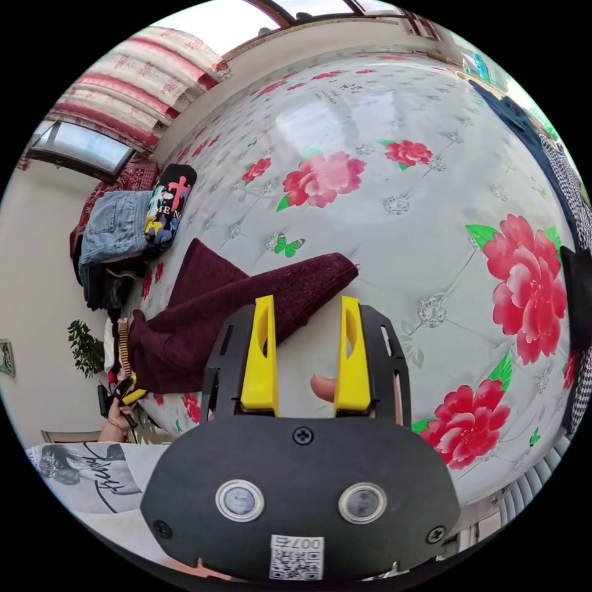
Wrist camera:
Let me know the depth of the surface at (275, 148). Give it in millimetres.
375

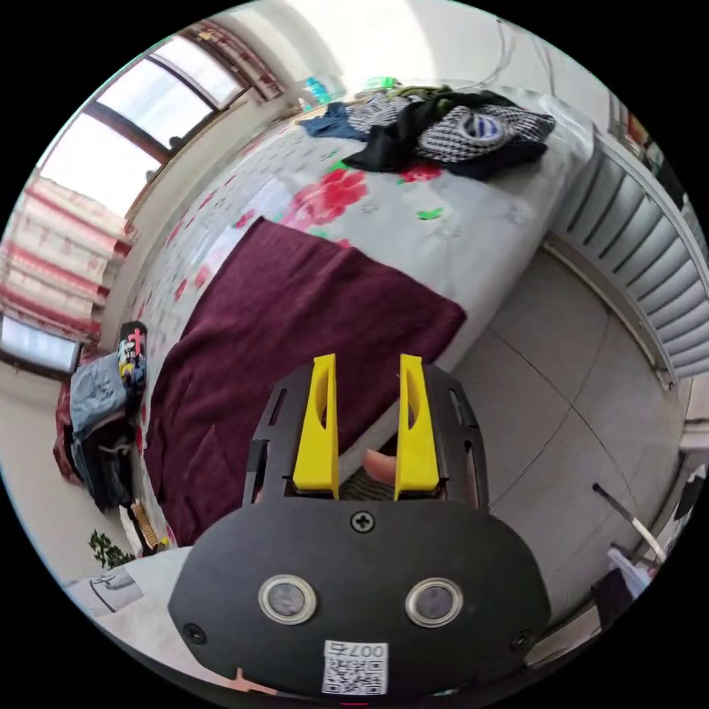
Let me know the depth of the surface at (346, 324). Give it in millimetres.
307

